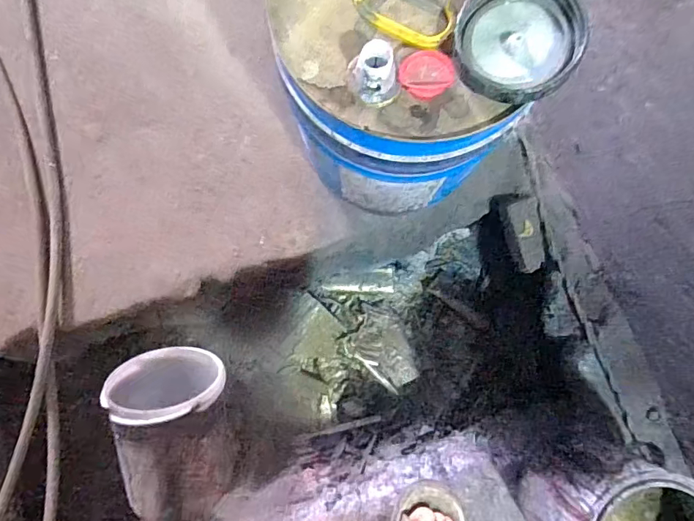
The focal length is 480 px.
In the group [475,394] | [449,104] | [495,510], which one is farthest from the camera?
[475,394]

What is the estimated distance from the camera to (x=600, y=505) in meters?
0.497

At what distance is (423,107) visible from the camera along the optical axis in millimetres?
401

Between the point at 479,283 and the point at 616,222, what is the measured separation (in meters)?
0.365

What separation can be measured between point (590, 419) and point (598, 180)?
0.354 metres

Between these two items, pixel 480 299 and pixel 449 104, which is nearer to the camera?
pixel 449 104

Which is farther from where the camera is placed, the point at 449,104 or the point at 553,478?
the point at 553,478

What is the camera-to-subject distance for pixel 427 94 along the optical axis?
39.3 cm

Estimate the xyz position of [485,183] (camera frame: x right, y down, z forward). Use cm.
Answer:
(22.8, -12.7, 78.8)

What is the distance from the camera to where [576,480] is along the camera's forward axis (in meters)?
0.561

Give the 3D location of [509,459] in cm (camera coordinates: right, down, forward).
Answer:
(23.8, 29.0, 70.0)

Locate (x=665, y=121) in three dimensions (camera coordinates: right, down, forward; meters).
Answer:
(0.328, -0.143, 0.495)

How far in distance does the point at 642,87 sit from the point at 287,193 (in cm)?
48.2

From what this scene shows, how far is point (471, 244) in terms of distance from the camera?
1023 millimetres

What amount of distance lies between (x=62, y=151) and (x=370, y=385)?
0.666m

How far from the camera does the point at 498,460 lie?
0.703m

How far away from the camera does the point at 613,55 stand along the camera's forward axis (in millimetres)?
539

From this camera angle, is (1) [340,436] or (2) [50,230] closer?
(2) [50,230]

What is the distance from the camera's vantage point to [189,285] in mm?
748

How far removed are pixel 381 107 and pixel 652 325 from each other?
0.512m

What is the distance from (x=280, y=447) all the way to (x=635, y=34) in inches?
32.81

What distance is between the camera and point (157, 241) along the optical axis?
2.458 feet

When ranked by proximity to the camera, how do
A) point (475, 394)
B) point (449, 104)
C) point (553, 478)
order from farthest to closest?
point (475, 394) > point (553, 478) > point (449, 104)
